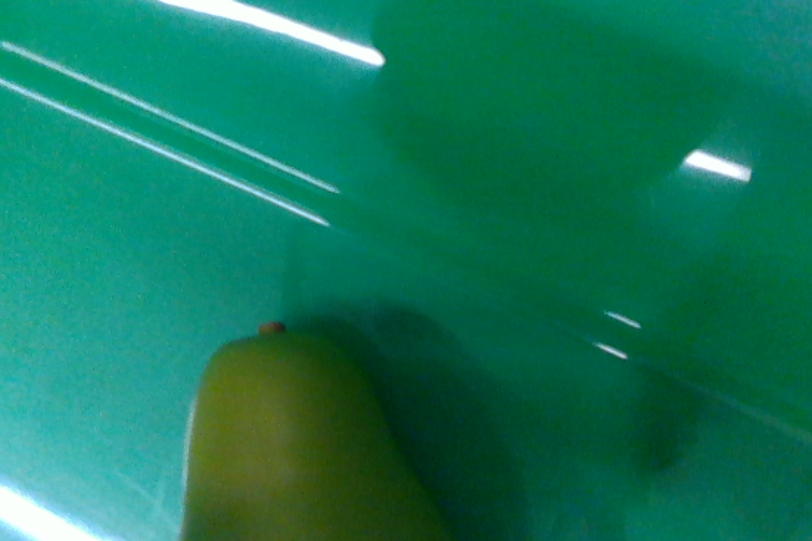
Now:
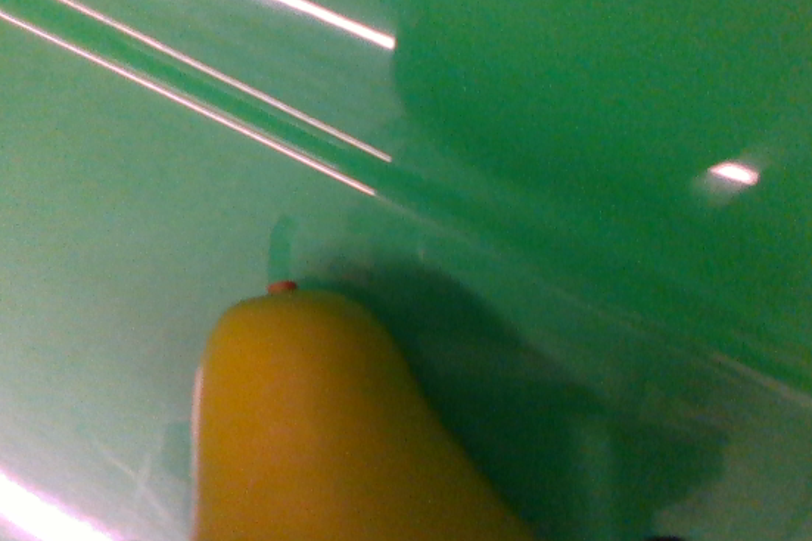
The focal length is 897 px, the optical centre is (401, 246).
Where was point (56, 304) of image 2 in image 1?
[73, 346]
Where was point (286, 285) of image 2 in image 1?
[275, 326]
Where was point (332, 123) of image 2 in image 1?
[317, 172]
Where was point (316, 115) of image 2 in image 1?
[301, 166]
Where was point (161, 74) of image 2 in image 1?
[157, 133]
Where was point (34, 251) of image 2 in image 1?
[50, 299]
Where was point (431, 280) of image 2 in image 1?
[412, 313]
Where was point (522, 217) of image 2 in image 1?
[494, 253]
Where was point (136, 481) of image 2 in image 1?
[153, 502]
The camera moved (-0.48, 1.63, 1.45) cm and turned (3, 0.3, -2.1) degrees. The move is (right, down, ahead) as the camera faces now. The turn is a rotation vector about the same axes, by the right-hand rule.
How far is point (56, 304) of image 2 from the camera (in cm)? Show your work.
Match in image 1: (73, 346)
Lens distortion: small
Without the rotation = (73, 346) rotated by (-3, -0.3, 2.1) degrees = (61, 382)
Parallax in y = 382 - 304 = 78 px
Pixels from centre = 382 - 246 = 136 px
Depth = (focal length × move down - pixels from centre × move ahead) / parallax = (897 × 1.63 - 136 × 1.45) / 78 = (1462.11 - 197.2) / 78 = 1264.91 / 78 = 16.2 cm
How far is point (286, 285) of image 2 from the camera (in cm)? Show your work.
Match in image 1: (275, 326)
Lens distortion: small
Without the rotation = (275, 326) rotated by (-3, -0.3, 2.1) degrees = (266, 369)
Parallax in y = 369 - 285 = 84 px
Pixels from centre = 369 - 246 = 123 px
Depth = (focal length × move down - pixels from centre × move ahead) / parallax = (897 × 1.63 - 123 × 1.45) / 84 = (1462.11 - 178.35) / 84 = 1283.76 / 84 = 15.3 cm
